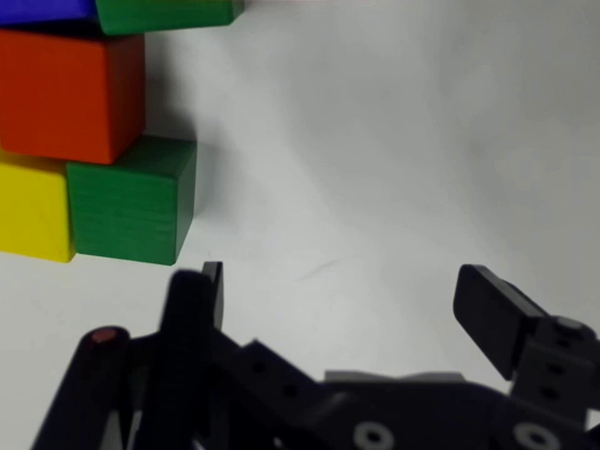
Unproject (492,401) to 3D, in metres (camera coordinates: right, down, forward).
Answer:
(0.036, 0.033, 0.085)

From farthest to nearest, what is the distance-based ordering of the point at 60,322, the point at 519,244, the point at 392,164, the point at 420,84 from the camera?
the point at 60,322
the point at 519,244
the point at 392,164
the point at 420,84

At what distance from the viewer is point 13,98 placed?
0.537 ft

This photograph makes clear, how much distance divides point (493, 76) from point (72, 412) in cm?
22.3

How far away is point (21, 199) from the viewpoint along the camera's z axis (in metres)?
0.187

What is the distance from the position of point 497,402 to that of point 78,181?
17.7cm

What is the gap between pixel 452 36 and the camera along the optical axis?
0.208m

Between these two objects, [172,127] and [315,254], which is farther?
[315,254]

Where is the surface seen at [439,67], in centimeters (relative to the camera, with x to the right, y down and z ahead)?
(6.6, -7.6, 21.5)

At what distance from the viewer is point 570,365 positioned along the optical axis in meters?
0.098

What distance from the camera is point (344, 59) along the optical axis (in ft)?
0.692

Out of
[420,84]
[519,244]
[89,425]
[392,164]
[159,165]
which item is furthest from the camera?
[519,244]

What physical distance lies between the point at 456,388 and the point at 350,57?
16.7 centimetres

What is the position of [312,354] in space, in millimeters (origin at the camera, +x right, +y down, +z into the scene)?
(9, 94, 313)

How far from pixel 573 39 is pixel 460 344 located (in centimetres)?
19.5

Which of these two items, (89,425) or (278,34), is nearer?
(89,425)

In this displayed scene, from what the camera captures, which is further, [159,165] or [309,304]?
[309,304]

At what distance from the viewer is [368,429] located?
0.073 metres

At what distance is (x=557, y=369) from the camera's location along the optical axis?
98 millimetres

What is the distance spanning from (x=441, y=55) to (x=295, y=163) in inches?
3.45

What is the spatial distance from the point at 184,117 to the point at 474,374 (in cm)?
26.9

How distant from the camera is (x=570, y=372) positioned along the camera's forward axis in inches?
3.78

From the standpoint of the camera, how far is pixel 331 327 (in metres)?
0.300
